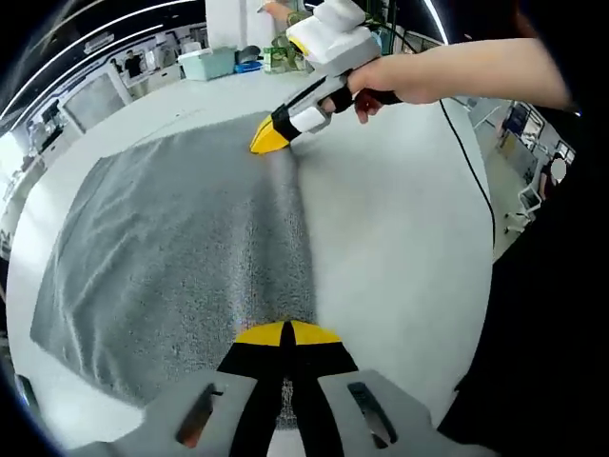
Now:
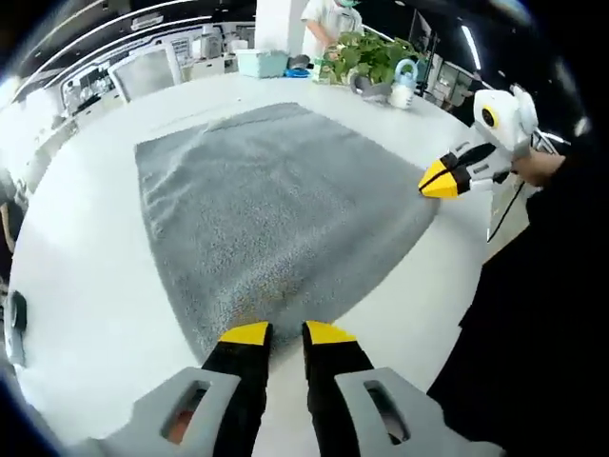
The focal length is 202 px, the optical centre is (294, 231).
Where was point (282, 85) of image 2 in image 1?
[232, 83]
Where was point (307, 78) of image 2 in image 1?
[260, 70]
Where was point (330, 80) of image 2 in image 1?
[284, 67]
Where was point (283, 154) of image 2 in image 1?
[213, 194]
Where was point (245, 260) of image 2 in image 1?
[181, 374]
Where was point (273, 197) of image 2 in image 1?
[199, 276]
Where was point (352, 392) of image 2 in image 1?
on the gripper
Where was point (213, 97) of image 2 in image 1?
[153, 117]
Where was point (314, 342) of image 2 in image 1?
on the gripper
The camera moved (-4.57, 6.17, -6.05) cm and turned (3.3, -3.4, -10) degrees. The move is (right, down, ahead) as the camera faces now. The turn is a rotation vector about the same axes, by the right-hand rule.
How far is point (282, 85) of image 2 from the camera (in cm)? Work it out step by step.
Match in image 1: (232, 83)
Lens distortion: too large to triangulate
Depth by eye ≈ 55.3 cm
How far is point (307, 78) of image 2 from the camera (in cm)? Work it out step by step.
Match in image 1: (260, 70)
Lens distortion: too large to triangulate
Depth by eye ≈ 69.5 cm
